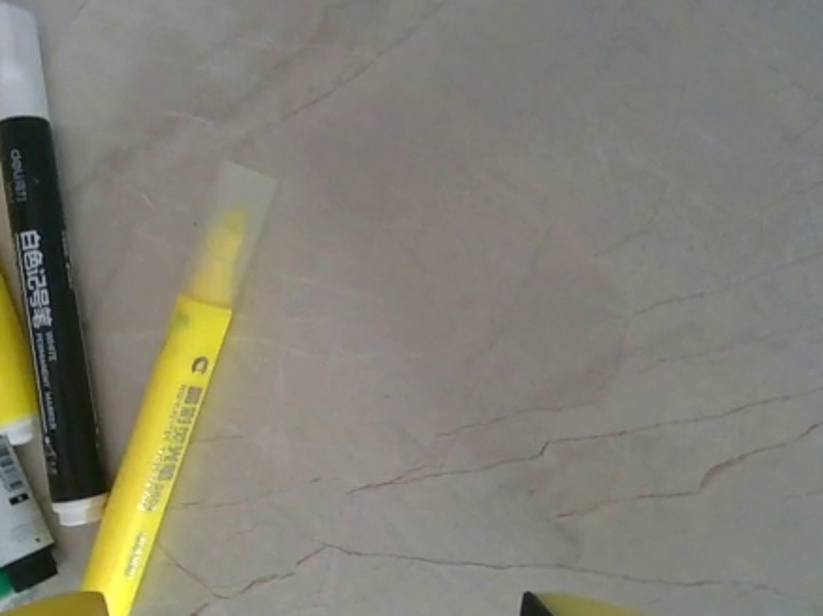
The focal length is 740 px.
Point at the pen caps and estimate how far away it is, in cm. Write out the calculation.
Pixel: (12, 48)
Endpoints: (5, 2), (20, 115)
Size in pixels = sqrt((20 - 5)^2 + (115 - 2)^2) = 114 px
Actual size: about 3.2 cm
Depth = focal length * actual size / size in pixels = 740 * 3.2 / 114 = 20.8 cm
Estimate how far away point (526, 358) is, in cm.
17.5
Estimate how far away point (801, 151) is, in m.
0.156
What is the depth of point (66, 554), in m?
0.218
